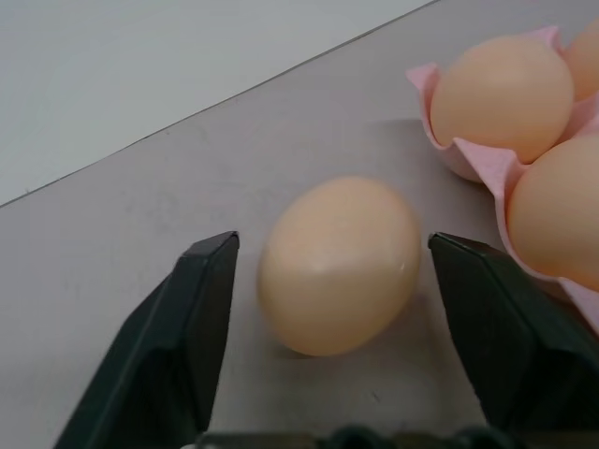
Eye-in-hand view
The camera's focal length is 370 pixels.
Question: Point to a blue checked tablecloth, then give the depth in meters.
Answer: Not in the image.

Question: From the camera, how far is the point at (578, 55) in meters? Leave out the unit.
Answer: 0.116

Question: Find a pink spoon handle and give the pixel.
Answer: No pink spoon handle in this image.

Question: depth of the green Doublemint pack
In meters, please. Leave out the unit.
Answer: Green Doublemint pack not visible.

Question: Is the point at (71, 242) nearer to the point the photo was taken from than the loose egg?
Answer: No.

